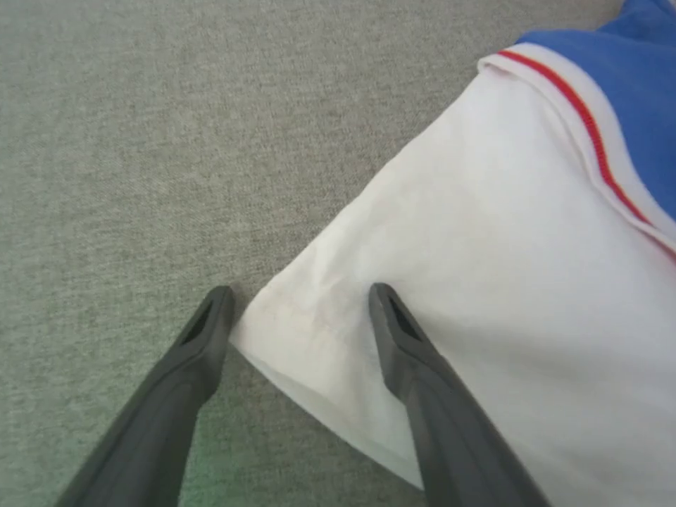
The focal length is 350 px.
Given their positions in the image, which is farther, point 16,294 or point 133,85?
point 133,85

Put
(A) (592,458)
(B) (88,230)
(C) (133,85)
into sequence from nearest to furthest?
1. (A) (592,458)
2. (B) (88,230)
3. (C) (133,85)

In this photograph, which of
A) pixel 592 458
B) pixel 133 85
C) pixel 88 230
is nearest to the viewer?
pixel 592 458

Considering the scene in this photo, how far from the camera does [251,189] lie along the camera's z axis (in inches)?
4.45

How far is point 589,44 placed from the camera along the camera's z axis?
0.393 ft

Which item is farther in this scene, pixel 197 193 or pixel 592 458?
pixel 197 193

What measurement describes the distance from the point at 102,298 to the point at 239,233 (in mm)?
45

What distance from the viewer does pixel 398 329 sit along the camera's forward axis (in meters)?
0.09

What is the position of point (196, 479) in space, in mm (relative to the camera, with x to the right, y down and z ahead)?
(-36, 57, 86)

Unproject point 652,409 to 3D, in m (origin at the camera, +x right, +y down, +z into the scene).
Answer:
(0.078, 0.039, 0.089)

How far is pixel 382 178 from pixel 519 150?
0.04 meters

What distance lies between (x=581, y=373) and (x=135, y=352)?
120mm

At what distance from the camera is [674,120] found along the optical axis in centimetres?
11.1

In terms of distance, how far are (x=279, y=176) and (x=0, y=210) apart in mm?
97

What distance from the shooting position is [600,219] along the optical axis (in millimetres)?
103

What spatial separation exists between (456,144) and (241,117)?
0.08 m

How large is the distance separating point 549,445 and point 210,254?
0.340 ft

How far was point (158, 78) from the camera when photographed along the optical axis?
5.19 inches

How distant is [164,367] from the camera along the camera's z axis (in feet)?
0.24

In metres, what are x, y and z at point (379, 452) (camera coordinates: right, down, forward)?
(0.010, 0.050, 0.089)

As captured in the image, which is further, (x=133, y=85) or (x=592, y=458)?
(x=133, y=85)

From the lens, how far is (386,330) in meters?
0.09

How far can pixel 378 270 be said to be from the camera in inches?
4.04
